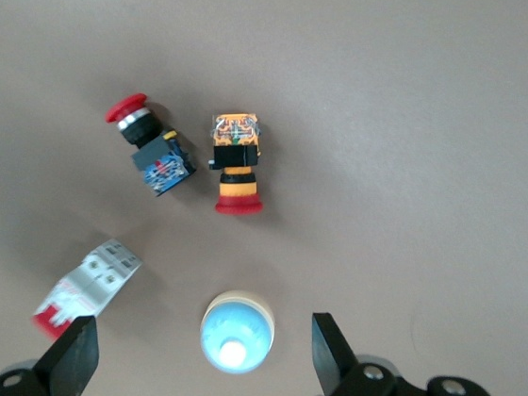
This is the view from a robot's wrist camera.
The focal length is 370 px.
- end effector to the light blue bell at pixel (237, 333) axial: 4.7 in
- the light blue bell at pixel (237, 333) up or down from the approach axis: down
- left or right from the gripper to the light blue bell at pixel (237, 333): right
